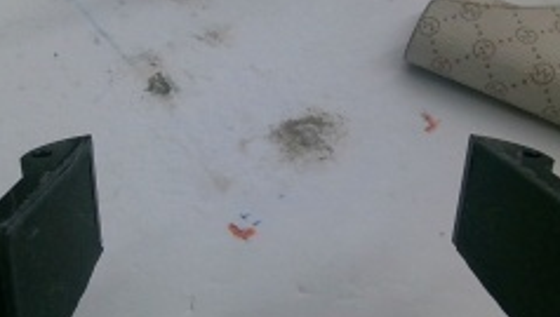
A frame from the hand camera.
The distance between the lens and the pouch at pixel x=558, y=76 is 21.6 cm.
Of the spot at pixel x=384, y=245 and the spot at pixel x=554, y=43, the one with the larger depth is the spot at pixel x=554, y=43.
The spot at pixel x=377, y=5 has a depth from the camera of 28.2 cm.
